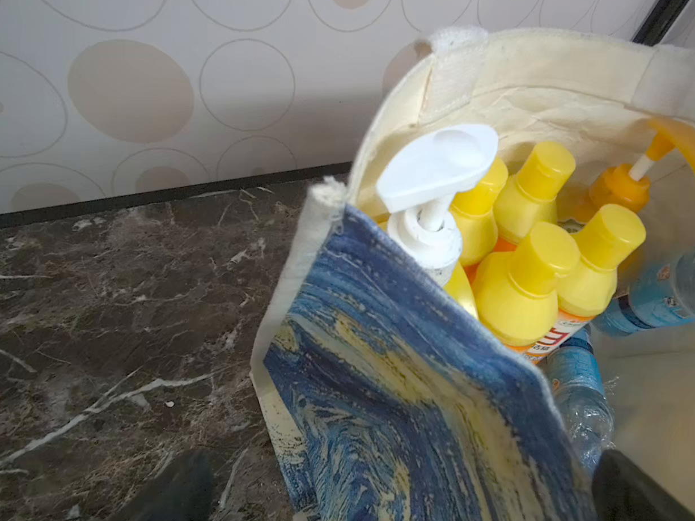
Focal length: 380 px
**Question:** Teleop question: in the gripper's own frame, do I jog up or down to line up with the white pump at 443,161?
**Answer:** up

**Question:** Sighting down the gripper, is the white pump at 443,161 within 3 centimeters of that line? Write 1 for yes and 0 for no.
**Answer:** 0

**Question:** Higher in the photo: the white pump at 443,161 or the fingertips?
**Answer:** the white pump at 443,161

